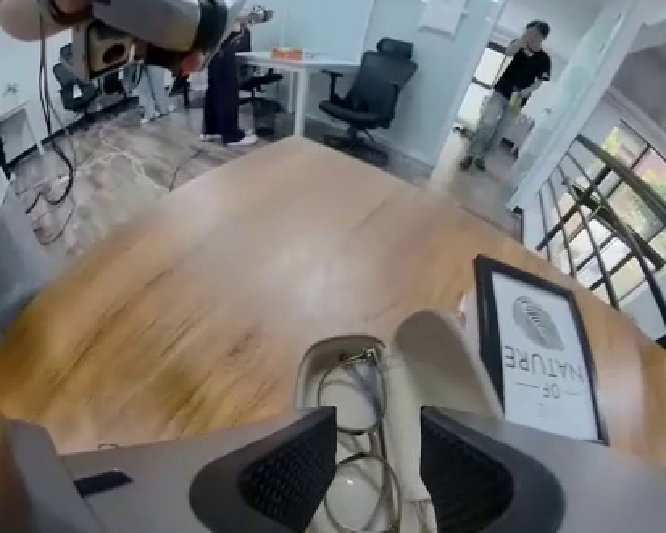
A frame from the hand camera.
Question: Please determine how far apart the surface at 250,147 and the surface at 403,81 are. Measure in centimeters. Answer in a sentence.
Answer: It's about 152 cm.

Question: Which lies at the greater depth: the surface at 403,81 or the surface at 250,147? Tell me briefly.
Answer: Probably the surface at 250,147.

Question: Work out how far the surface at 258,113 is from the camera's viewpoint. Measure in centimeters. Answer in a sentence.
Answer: The depth is 241 cm.

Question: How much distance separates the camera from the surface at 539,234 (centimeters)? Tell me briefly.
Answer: Looks like 173 cm.

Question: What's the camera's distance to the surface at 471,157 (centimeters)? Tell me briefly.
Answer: About 273 cm.

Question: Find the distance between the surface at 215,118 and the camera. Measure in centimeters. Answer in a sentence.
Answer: I'd say 211 cm.

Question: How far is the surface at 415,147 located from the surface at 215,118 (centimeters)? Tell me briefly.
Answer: Looks like 208 cm.

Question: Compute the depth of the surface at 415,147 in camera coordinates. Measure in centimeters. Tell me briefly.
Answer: Maybe 254 cm.

